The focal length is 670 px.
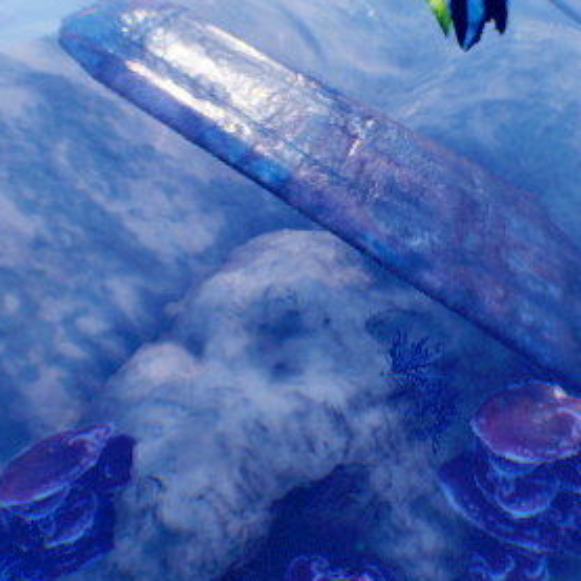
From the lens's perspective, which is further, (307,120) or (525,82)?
(525,82)

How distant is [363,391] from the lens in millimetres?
6146

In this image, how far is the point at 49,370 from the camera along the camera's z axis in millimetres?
6908

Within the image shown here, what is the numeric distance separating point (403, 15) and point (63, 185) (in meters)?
7.02

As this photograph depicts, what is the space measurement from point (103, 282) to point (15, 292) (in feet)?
2.57

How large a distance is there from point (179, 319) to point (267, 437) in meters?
1.88

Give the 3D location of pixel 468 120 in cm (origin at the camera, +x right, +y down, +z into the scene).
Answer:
(237, -226, 846)

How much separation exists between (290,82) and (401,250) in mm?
2212

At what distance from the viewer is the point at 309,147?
6.21 metres

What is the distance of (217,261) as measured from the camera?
311 inches

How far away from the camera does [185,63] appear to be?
6.11 meters

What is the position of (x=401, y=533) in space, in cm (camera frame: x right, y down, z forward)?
(99, 201, 606)

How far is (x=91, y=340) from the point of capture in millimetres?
7150

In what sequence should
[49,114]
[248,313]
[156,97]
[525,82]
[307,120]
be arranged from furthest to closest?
[525,82] → [49,114] → [248,313] → [307,120] → [156,97]

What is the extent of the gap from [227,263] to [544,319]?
3410 mm

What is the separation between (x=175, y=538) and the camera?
17.4 ft

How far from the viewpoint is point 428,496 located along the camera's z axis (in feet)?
20.3

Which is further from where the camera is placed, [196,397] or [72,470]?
[196,397]

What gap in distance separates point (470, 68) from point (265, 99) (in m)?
4.25

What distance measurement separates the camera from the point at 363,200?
610 centimetres

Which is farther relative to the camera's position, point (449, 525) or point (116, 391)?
point (116, 391)

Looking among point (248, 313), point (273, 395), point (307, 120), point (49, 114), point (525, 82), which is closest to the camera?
point (273, 395)

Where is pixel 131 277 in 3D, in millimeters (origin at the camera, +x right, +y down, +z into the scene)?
(-1596, -198, 7510)
